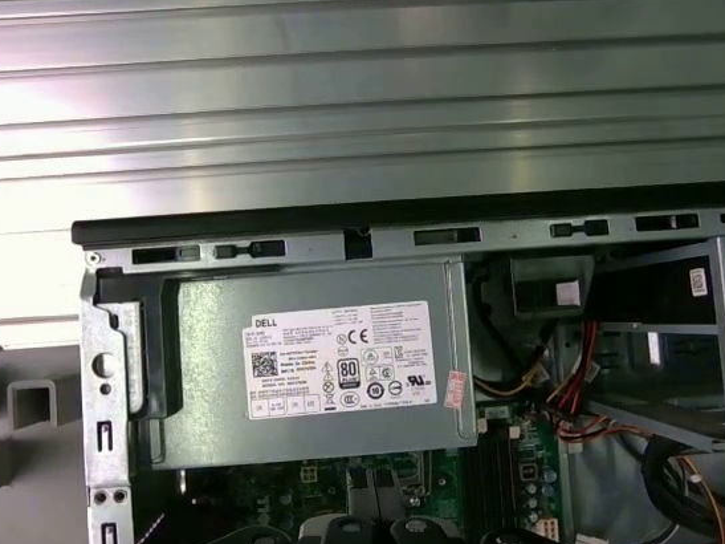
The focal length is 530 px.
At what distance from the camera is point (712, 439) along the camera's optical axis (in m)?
0.230

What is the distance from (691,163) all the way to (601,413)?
0.699 feet

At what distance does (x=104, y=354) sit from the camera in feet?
0.639

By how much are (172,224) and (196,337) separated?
0.152 ft

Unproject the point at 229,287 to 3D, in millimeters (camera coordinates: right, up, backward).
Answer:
(-54, -6, -213)

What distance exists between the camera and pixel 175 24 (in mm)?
385

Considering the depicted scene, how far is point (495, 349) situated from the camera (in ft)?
1.210

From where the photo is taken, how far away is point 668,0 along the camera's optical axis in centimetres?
41.3

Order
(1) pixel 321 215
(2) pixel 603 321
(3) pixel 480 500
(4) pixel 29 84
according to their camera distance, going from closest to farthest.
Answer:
(1) pixel 321 215 < (2) pixel 603 321 < (3) pixel 480 500 < (4) pixel 29 84

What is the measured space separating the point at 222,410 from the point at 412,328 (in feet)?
0.279

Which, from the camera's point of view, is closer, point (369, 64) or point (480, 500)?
point (480, 500)

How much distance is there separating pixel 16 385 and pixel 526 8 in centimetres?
44.2

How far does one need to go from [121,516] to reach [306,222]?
5.20 inches

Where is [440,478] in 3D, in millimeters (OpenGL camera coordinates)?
(53, -139, -350)

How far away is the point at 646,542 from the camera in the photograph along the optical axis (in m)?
0.368

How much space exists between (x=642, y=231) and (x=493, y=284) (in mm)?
157

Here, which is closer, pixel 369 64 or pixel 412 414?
pixel 412 414

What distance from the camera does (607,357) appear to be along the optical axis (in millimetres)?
368

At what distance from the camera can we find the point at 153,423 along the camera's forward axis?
0.206m

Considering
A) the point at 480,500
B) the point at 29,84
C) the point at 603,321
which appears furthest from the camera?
the point at 29,84

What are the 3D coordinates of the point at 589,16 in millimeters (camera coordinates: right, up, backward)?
(171, 193, -408)

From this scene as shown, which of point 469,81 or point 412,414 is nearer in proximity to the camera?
point 412,414

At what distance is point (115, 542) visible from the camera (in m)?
0.187
